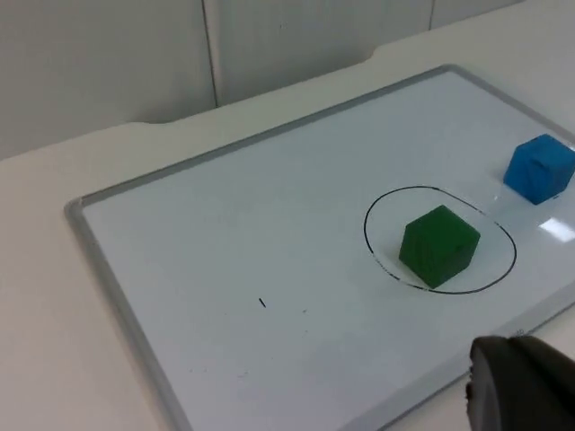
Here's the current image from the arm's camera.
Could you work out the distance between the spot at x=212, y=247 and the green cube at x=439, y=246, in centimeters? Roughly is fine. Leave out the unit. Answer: 23
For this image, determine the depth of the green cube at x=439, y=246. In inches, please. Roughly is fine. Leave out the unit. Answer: 20
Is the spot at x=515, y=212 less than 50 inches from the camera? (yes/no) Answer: yes
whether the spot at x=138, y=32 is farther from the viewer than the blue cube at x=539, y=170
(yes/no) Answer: yes
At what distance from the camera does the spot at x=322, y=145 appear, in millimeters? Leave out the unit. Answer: 698
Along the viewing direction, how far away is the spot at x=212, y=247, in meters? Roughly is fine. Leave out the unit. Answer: 0.57
